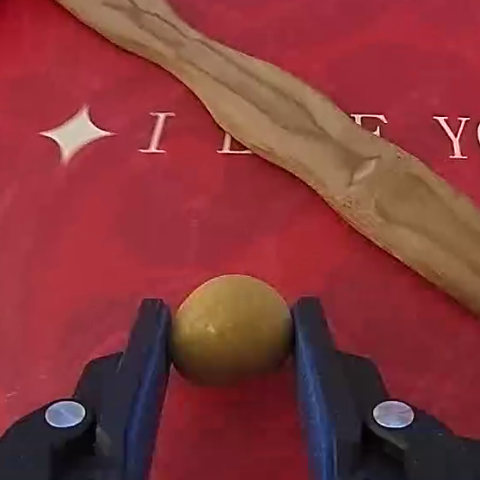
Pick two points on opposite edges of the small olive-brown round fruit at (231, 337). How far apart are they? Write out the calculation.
Physical span ≈ 2.3 cm
Endpoints: (231, 274), (231, 383)
Apparent span = 383 - 274 = 109 px
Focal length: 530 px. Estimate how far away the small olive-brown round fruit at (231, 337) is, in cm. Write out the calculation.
Distance = focal length × physical span / apparent span = 530 × 2.3 / 109 = 11.2 cm
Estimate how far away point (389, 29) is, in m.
0.196
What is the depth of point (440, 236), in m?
0.132
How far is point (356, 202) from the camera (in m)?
0.142
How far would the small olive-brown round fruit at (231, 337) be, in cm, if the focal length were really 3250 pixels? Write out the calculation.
Distance = focal length × physical span / apparent span = 3250 × 2.3 / 109 = 68.6 cm
